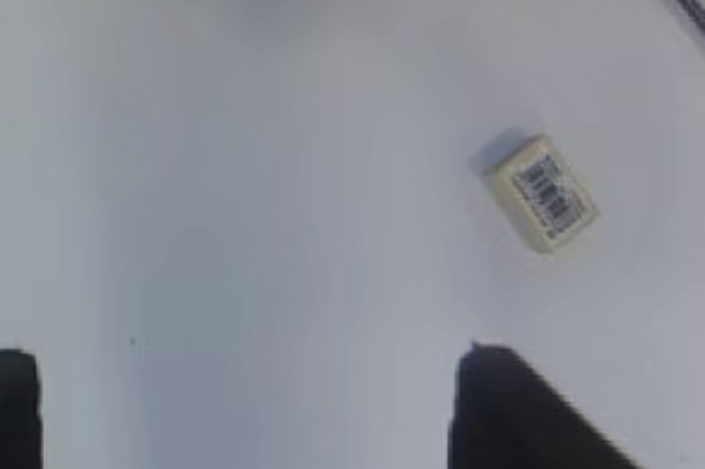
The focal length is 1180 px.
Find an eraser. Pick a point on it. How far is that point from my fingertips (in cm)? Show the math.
Where the fingertips would meet: at (249, 435), depth ≈ 12.0 cm
Eraser: at (540, 191), depth ≈ 37.1 cm
Forward = object depth - fingertip depth = 37.1 - 12.0 = 25.1 cm
Right of the fingertips ≈ 9.6 cm
Down from the fingertips ≈ -1.1 cm
Distance = √(forward² + right² + down²) = √(25.1² + 9.6² + (-1.1)²) = 26.9 cm
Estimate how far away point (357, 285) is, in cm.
36.5
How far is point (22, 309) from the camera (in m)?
0.342
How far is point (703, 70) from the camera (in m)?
0.402
